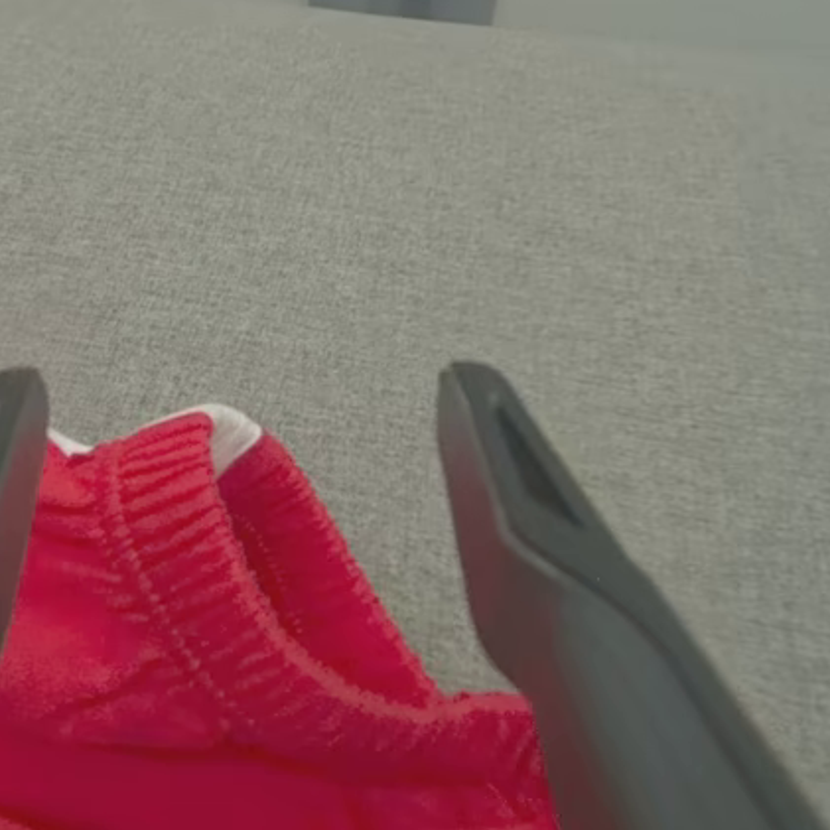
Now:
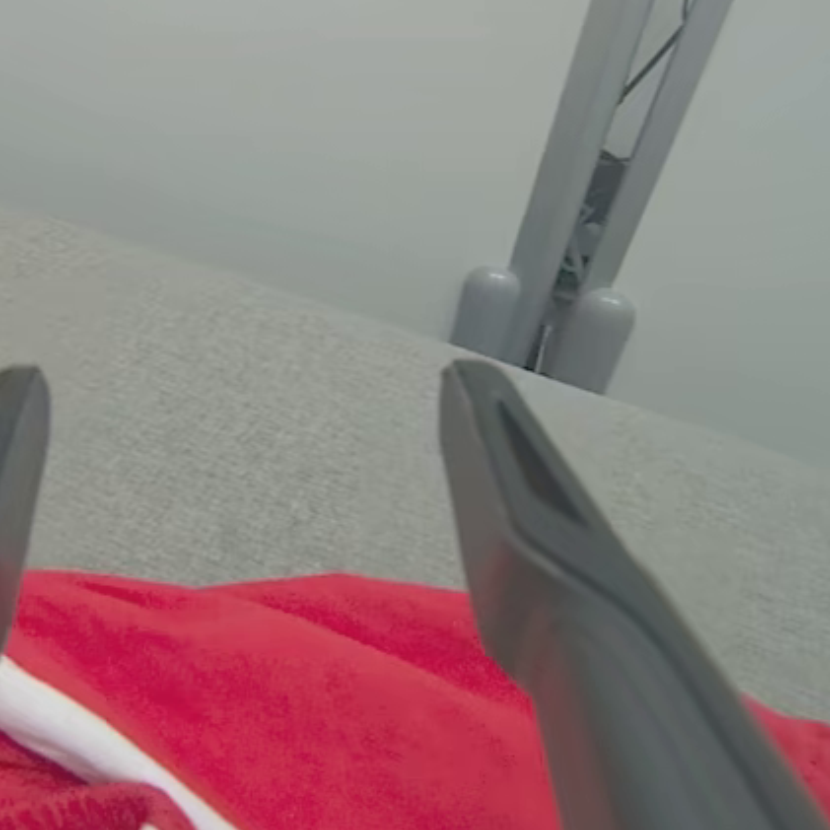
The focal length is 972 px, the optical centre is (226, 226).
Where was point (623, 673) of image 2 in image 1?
on the gripper
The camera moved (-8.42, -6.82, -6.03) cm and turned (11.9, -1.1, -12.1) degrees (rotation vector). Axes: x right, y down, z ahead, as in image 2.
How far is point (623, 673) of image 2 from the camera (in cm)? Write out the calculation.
Same point in image 1: it moves with the camera, so can't triangulate
Estimated depth ≈ 6.7 cm
